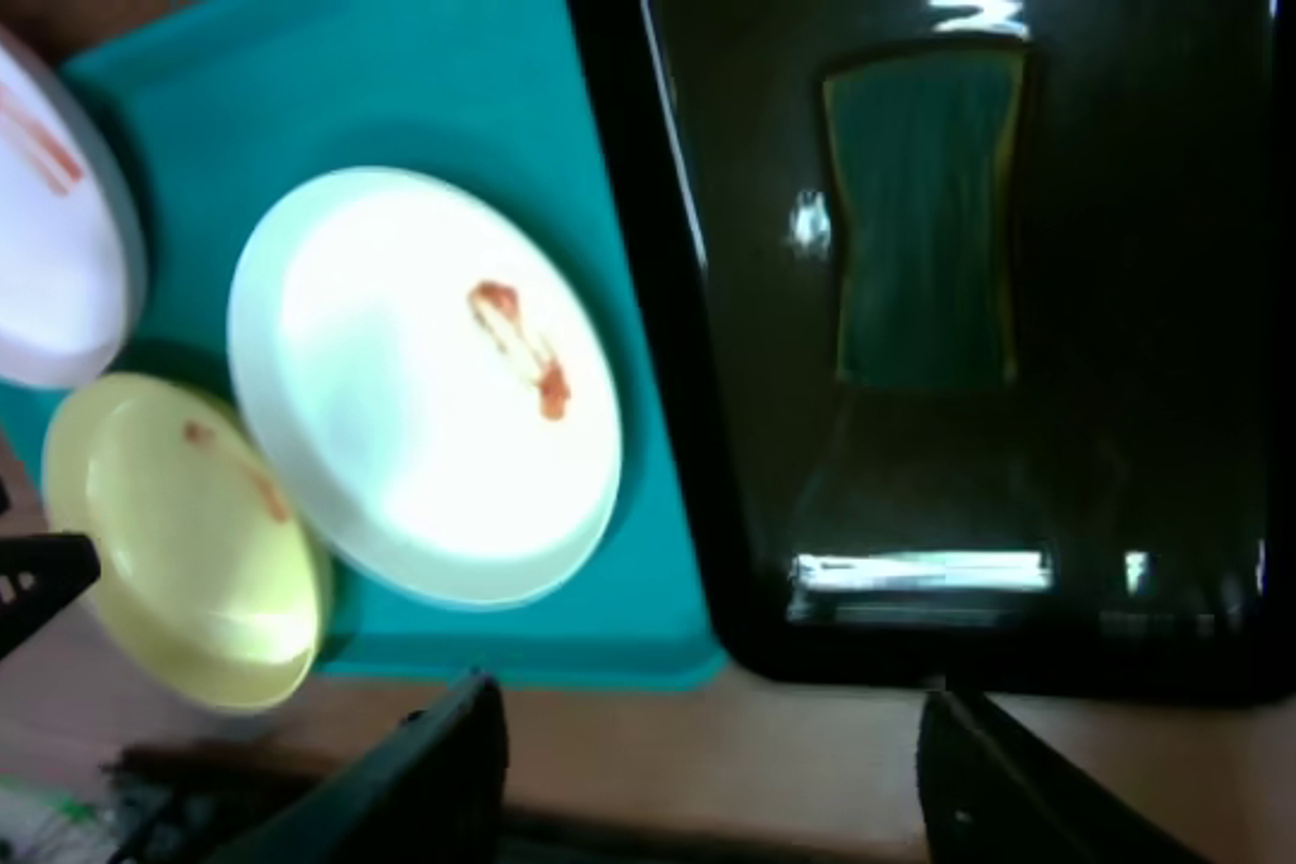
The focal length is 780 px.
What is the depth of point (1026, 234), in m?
0.235
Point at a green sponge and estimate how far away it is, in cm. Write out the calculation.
Pixel: (920, 106)
Edge pixels: (925, 49), (925, 390)
Size in pixels = 390 − 49 = 341 px
Actual size ≈ 10.4 cm
Depth = focal length × actual size / size in pixels = 780 × 10.4 / 341 = 23.8 cm
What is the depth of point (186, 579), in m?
0.432
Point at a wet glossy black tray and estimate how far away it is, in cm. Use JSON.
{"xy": [1059, 531], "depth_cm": 26.5}
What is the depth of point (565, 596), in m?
0.354
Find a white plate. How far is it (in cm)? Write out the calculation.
Pixel: (457, 488)
Edge pixels: (301, 188), (554, 585)
Size in pixels = √((554 − 301)² + (585 − 188)²) = 471 px
Actual size ≈ 19.2 cm
Depth = focal length × actual size / size in pixels = 780 × 19.2 / 471 = 31.8 cm
